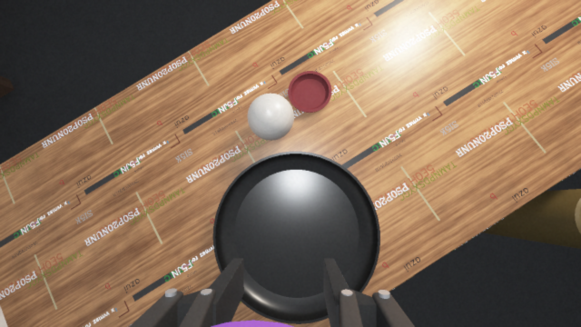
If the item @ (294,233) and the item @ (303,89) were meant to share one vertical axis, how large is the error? 22cm
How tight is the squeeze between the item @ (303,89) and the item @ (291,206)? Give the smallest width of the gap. 7cm
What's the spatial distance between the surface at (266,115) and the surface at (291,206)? 14cm
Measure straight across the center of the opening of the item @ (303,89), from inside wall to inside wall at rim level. 6cm
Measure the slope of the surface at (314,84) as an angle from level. 1 deg
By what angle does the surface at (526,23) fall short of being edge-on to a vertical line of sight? 90 deg
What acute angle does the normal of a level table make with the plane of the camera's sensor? 80 deg
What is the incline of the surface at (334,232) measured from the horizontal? 0 deg
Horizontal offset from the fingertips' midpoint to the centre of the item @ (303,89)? 23cm
